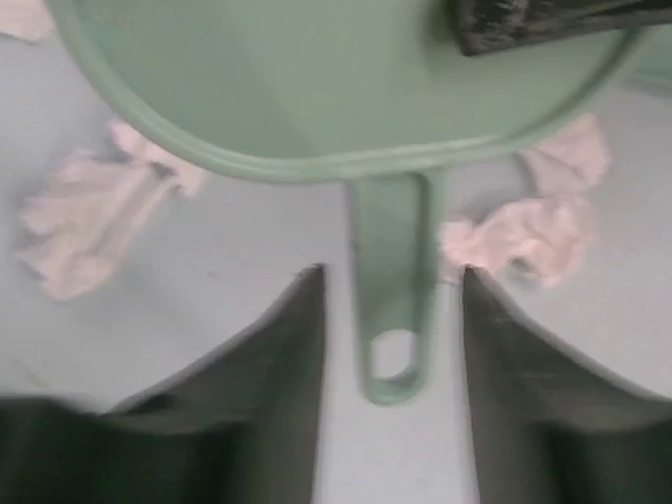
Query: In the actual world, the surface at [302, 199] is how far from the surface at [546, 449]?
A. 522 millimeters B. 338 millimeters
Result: B
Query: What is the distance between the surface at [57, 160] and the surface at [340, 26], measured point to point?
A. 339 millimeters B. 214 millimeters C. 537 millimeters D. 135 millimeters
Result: A
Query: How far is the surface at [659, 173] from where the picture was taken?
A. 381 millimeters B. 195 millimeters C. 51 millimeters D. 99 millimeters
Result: A
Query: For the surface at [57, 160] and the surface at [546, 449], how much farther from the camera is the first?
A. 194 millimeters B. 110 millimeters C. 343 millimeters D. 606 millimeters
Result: C
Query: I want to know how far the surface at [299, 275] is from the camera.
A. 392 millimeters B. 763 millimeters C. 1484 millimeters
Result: A
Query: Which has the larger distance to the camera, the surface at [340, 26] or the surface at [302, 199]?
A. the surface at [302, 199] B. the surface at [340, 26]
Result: A
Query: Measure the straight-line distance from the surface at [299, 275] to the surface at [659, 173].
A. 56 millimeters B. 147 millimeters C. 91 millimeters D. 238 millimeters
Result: D
